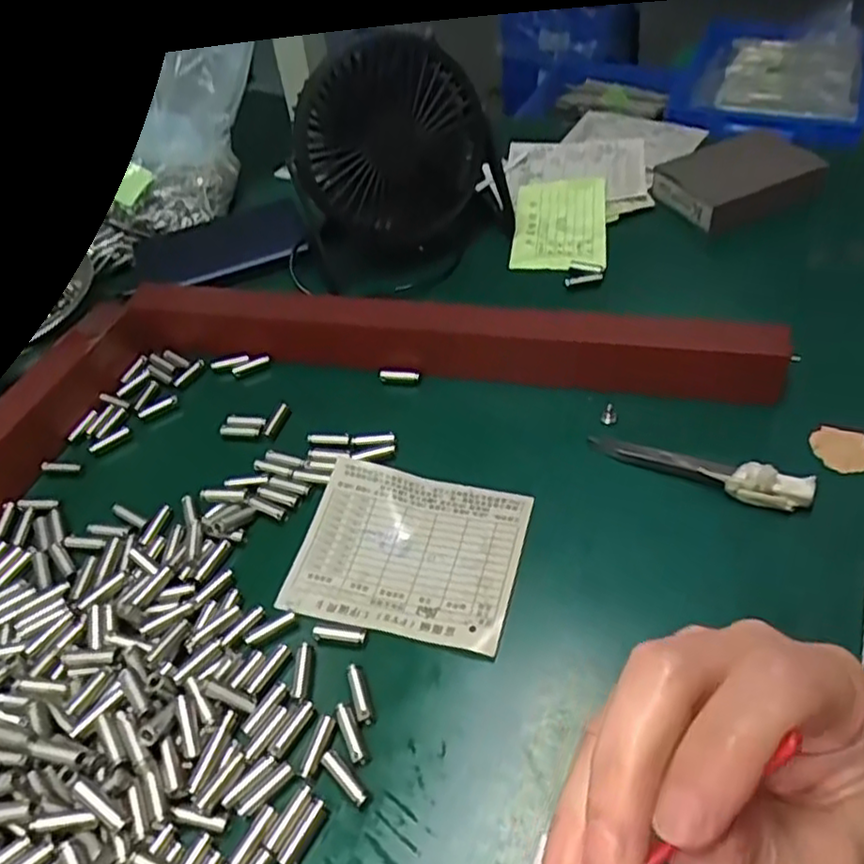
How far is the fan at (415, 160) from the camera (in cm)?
47.5
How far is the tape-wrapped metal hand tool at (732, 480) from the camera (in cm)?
35.1
